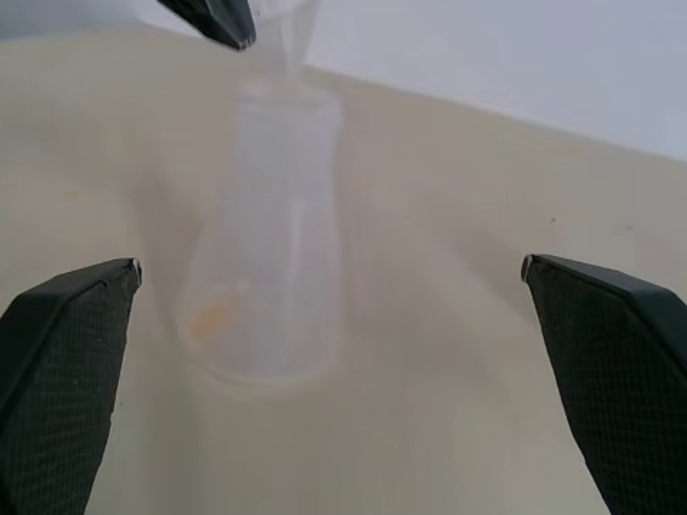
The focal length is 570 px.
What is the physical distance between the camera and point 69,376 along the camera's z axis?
69 mm

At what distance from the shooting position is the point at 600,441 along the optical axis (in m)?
0.079

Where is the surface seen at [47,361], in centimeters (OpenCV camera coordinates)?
(-3.4, 1.2, 6.3)

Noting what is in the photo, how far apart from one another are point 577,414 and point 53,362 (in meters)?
0.073

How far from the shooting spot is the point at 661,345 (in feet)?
0.226

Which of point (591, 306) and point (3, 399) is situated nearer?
point (3, 399)

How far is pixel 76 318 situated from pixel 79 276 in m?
0.013

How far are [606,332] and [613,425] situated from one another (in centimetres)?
1.2

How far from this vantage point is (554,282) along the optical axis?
0.313 ft

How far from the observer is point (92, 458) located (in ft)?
0.246

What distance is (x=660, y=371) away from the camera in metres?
0.068

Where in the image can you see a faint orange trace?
(213, 321)

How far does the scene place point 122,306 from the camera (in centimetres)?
9.2

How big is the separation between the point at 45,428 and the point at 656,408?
7.2cm

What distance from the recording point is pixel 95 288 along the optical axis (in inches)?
3.14

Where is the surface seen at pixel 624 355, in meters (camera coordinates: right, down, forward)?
(0.036, 0.013, 0.075)
